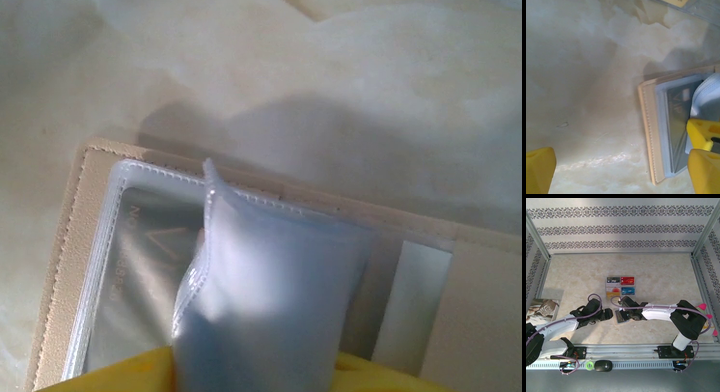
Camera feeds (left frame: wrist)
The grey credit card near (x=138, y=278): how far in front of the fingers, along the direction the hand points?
2.4 cm
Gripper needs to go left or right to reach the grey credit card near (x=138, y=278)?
left
